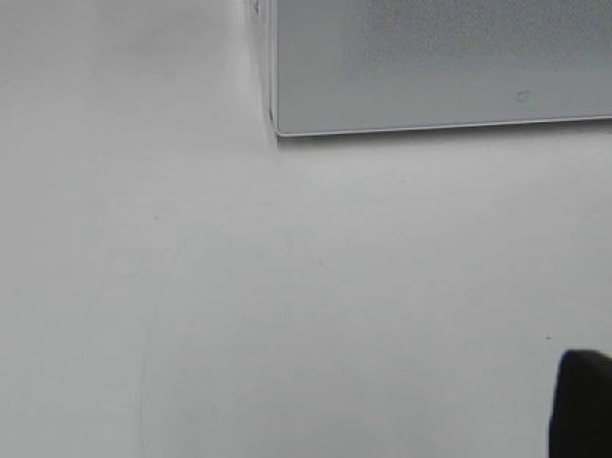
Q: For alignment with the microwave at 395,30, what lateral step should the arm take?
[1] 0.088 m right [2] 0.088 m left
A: 1
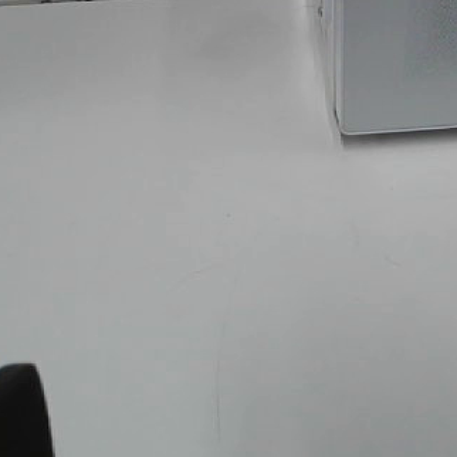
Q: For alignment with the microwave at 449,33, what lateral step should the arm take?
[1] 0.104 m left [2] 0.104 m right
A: 2
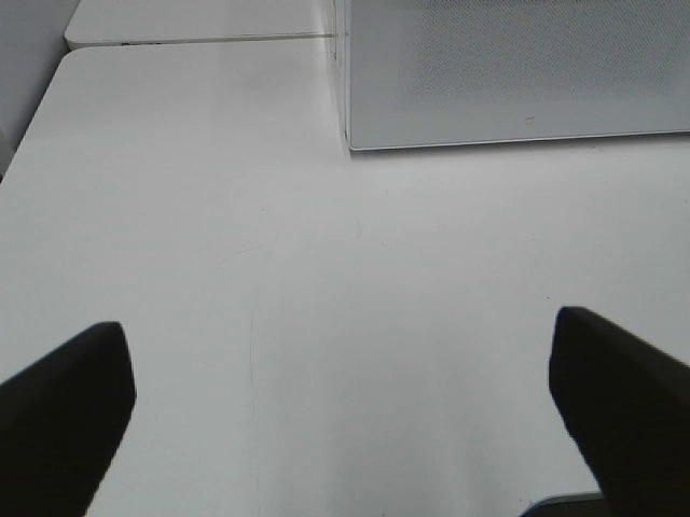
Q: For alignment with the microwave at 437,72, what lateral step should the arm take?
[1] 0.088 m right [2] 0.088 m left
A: 1
